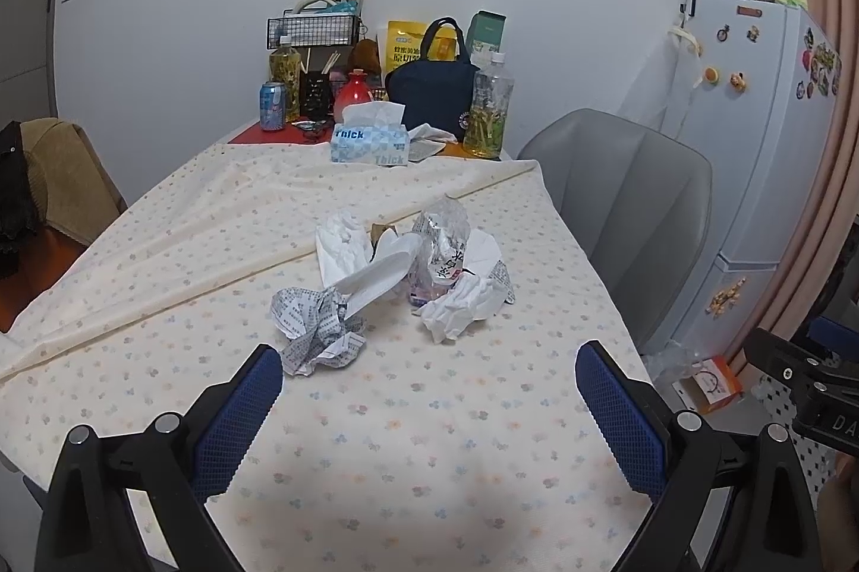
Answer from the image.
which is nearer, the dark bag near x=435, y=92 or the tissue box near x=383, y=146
the tissue box
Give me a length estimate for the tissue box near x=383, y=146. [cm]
13.8 cm
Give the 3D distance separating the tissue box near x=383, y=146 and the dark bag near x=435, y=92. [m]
0.264 m
